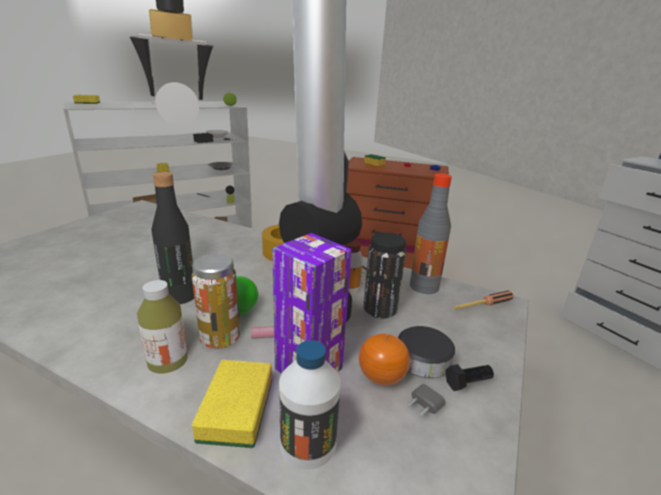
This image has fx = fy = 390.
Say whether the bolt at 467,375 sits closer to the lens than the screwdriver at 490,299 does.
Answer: Yes.
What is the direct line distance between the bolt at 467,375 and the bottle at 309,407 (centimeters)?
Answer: Approx. 25.8 cm.
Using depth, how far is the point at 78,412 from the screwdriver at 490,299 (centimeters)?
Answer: Approx. 132.9 cm.
